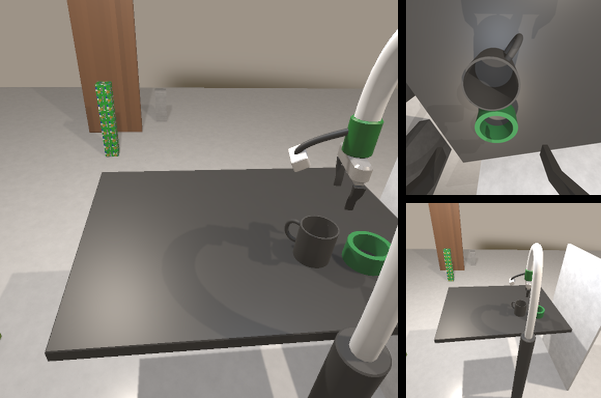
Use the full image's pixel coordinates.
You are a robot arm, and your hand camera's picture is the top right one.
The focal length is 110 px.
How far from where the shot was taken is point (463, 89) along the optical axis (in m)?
0.160

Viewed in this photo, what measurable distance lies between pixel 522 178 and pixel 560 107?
39.2cm

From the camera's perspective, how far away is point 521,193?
1.471 feet

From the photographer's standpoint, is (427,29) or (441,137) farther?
(441,137)

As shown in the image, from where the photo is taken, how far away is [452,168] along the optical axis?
1885 mm

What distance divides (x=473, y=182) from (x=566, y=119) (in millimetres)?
2528

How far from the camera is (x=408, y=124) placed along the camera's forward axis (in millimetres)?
1363

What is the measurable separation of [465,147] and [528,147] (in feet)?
0.667

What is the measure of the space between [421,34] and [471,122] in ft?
0.726

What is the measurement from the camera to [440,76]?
0.785 feet

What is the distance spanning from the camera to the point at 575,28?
202 millimetres

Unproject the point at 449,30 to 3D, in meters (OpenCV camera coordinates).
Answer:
(-0.095, -0.119, 0.197)

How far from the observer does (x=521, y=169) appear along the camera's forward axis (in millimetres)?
525

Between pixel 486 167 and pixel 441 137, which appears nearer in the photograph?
pixel 486 167

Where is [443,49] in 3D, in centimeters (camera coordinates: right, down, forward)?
(-11.5, -9.3, 21.2)

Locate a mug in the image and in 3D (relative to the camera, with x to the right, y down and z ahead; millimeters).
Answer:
[493, 77], at (-22, -42, 240)

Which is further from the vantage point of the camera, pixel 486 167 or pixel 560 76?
pixel 486 167

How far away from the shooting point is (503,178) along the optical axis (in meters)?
0.506
